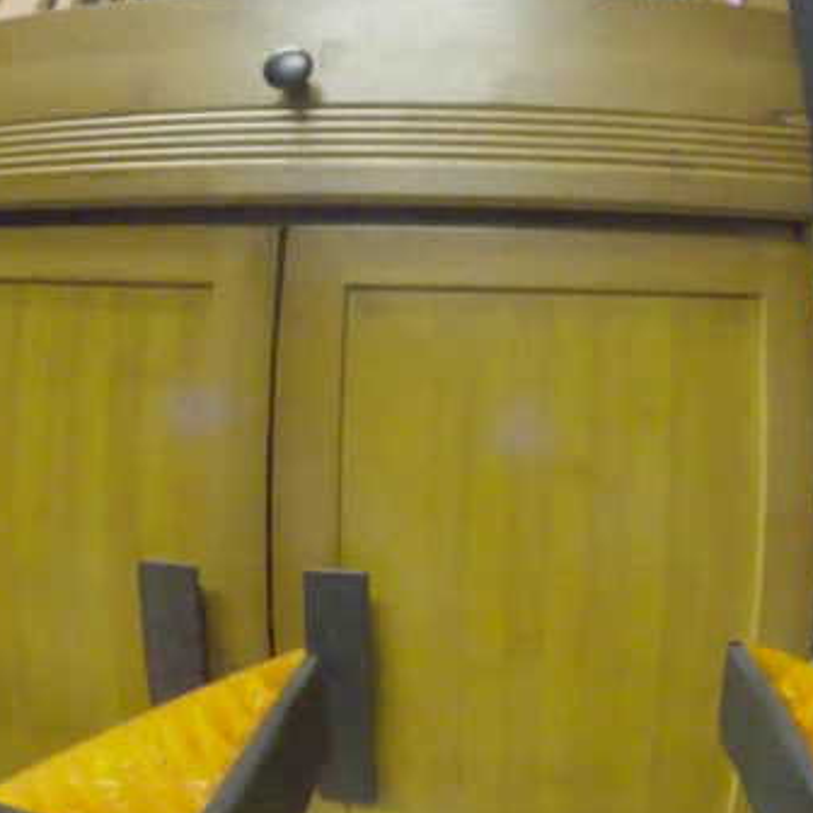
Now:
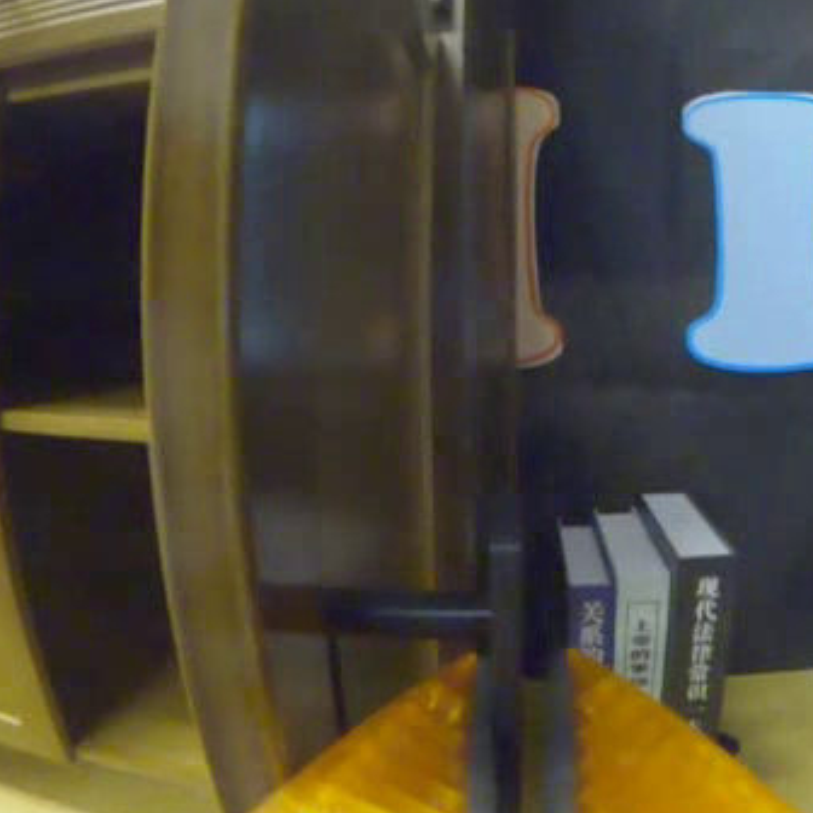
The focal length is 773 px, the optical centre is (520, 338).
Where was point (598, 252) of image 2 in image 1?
hidden
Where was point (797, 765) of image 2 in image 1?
out of view
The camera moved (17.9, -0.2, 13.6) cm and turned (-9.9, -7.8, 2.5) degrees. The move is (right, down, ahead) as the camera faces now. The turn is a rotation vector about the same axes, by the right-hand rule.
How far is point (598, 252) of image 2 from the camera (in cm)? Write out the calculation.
Match in image 1: hidden, so can't triangulate
Estimated depth: about 70.2 cm
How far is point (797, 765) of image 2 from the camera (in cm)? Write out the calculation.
Match in image 1: out of view, so can't triangulate
Estimated depth: about 51.5 cm
